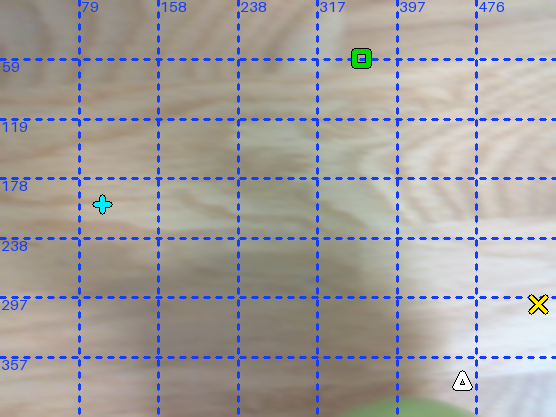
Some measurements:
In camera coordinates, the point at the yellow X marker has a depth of 17 centimeters.
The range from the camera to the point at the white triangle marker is 17 centimeters.
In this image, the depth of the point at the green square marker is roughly 17 centimeters.
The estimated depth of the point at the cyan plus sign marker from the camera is 17 centimeters.
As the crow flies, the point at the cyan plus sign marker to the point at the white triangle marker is 13 centimeters.
